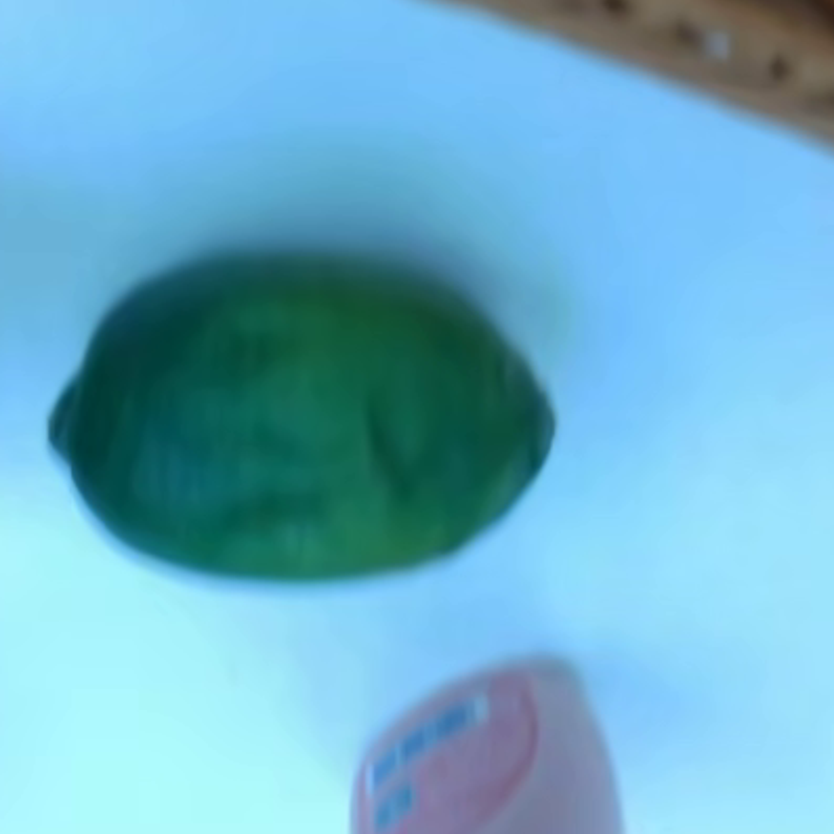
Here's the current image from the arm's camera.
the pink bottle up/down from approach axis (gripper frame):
down by 88 mm
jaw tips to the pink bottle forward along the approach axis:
92 mm
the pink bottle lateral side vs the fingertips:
right
